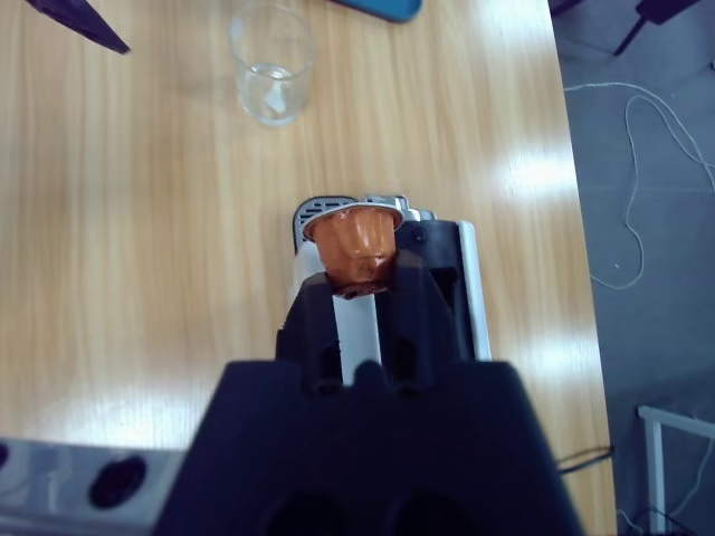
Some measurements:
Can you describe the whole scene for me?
A dark gripper is holding a shiny orange capsule over a black and white machine on a light wooden surface. A clear glass stands further back on the table. To the right, past the table's edge, there is a grey floor with a thin white cable on it.
Compute the depth of the orange coffee capsule at (x=355, y=242) in camera coordinates. Use inches. Roughly is fine. Just the number.
4
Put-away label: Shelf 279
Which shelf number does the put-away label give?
The label gives shelf 279.
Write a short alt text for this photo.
A dark gripper holds an orange coffee capsule above a machine on a wooden table.
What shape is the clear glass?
The glass is a round cup, open at the top, like a short cylinder.
